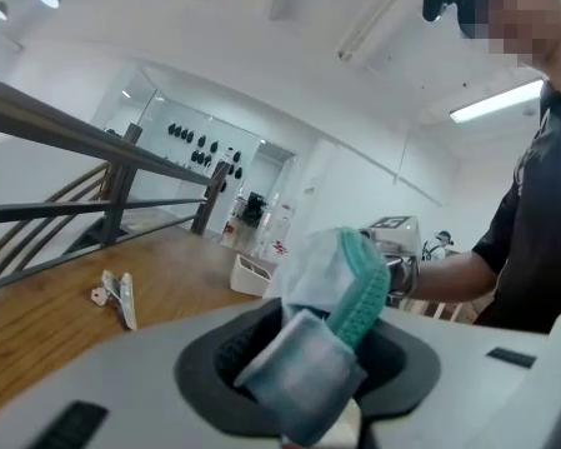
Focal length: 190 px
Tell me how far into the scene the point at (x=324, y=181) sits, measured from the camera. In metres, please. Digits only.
2.337
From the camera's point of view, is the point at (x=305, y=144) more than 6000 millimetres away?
no
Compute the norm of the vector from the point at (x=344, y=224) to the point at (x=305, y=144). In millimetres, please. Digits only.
2332
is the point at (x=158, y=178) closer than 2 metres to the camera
no
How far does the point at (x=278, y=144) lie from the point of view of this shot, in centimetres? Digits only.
382.3
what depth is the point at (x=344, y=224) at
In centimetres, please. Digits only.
241.7
